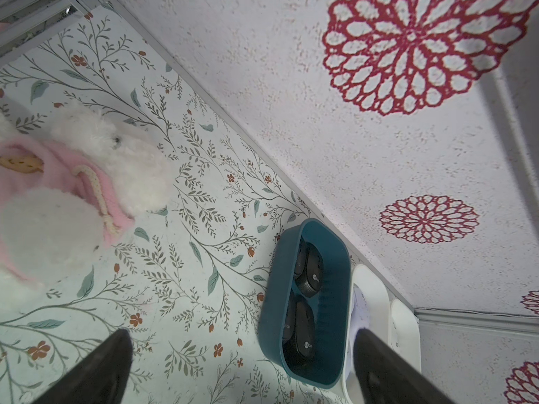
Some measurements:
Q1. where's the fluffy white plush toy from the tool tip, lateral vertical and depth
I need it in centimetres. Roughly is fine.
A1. 11 left / 3 up / 5 forward

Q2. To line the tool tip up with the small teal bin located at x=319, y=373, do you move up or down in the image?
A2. down

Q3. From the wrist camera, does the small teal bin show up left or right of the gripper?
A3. right

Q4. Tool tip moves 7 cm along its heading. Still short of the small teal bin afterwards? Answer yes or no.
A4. yes

